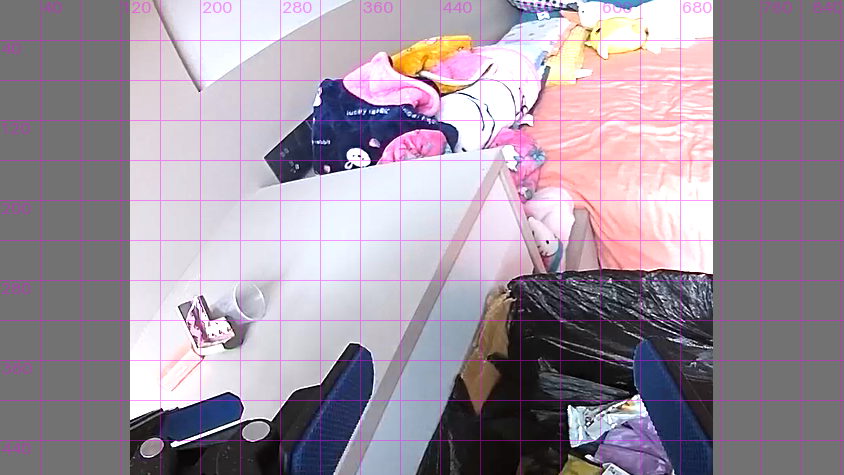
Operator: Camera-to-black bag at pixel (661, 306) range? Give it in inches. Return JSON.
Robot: {"estimate_in": 12.6}
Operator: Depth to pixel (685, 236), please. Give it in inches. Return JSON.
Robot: {"estimate_in": 26.6}
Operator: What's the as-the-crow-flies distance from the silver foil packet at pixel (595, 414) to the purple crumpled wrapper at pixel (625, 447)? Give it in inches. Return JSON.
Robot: {"estimate_in": 2.2}
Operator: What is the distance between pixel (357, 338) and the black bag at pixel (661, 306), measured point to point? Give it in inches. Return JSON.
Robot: {"estimate_in": 10.7}
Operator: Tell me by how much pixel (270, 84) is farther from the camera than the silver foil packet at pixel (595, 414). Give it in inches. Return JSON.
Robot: {"estimate_in": 12.8}
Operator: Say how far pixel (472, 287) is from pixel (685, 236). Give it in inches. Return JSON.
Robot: {"estimate_in": 22.1}
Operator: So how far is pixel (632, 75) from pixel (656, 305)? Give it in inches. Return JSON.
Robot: {"estimate_in": 38.6}
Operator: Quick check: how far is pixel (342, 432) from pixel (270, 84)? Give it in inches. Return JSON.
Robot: {"estimate_in": 30.8}
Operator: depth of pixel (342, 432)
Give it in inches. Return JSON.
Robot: {"estimate_in": 3.6}
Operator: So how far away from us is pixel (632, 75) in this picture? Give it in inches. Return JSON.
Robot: {"estimate_in": 40.2}
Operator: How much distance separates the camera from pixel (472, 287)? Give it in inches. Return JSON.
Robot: {"estimate_in": 14.7}
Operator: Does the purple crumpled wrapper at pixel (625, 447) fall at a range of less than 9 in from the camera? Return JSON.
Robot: {"estimate": false}
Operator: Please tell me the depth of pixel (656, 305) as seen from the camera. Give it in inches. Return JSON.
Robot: {"estimate_in": 12.7}
